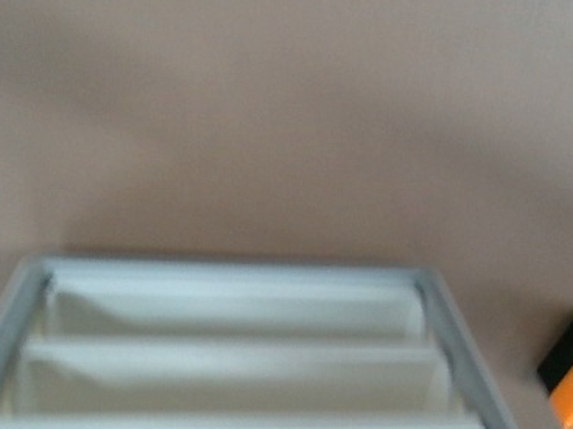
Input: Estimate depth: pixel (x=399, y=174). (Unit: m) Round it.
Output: 0.41 meters.
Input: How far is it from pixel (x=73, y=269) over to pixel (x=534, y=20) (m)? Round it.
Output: 0.33 meters.
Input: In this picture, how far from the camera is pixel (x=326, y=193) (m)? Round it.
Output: 0.41 meters.
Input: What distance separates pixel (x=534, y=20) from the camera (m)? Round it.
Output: 0.36 meters.
